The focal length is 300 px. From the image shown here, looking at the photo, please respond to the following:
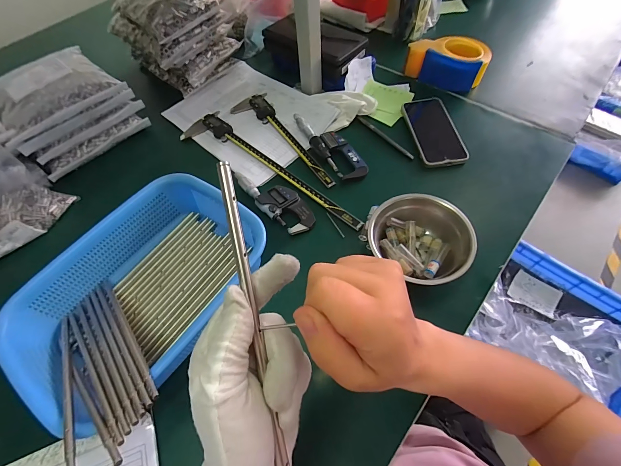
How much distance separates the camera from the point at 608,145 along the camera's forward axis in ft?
3.724

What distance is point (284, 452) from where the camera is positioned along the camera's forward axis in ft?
0.586

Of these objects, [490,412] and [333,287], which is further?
[490,412]

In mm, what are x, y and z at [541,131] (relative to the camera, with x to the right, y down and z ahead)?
(377, -165, 491)

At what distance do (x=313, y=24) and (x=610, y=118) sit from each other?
1.379 metres

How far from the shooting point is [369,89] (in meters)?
0.579

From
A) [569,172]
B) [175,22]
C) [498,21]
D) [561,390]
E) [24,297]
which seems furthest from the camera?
[498,21]

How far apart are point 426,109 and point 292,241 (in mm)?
340

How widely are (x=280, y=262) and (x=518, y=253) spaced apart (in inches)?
31.65

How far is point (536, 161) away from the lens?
46.5cm

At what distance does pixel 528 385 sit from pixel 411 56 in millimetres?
563

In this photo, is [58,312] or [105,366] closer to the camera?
[105,366]

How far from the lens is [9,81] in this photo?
49.2 cm

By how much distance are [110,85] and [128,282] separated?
0.327 meters

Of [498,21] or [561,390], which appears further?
[498,21]

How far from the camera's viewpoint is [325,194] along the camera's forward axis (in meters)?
0.471

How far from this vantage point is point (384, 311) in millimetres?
154

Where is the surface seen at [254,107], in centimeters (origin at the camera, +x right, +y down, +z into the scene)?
(-10.7, -24.0, 57.6)

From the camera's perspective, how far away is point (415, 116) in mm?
532

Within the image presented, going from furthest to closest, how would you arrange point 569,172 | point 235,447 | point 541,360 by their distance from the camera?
point 569,172, point 541,360, point 235,447

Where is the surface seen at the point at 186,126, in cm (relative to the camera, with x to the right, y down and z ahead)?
(-23.6, -20.2, 57.0)

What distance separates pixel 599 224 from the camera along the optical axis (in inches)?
44.77

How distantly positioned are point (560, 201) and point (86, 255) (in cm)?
160.8
